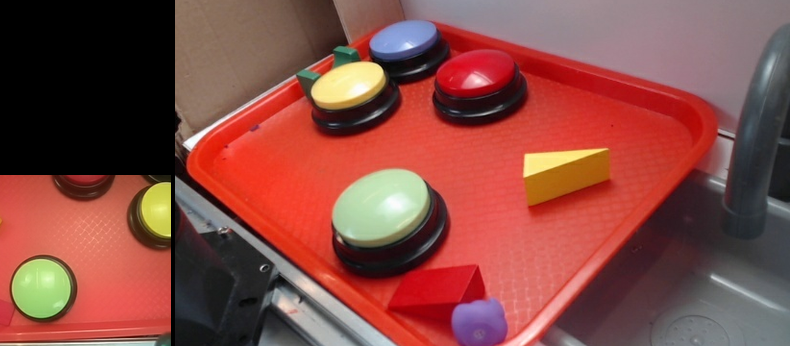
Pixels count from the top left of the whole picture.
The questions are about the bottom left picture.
Operator: Give me the width of the pale green button located at <42, 287>, please. In centimetres, please. Leave out the unit.
Robot: 7.9
Operator: How far is the yellow button located at <167, 211> from where the picture was taken in centimetres? Leave out the unit.
Robot: 26.0
